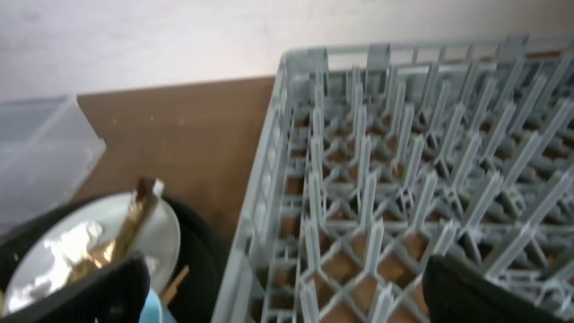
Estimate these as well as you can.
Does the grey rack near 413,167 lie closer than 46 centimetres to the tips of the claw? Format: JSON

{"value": true}

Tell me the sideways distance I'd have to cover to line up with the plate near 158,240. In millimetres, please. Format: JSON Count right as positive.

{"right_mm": -153}

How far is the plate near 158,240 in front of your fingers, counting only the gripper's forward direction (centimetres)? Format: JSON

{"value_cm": 20.4}

